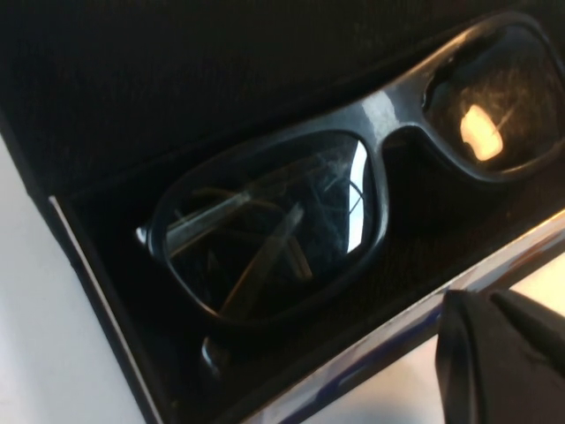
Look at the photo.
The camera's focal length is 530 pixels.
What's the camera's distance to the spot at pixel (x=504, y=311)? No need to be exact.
About 10 cm.
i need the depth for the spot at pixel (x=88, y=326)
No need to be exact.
About 13 cm.
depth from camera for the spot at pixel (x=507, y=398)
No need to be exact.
About 7 cm.
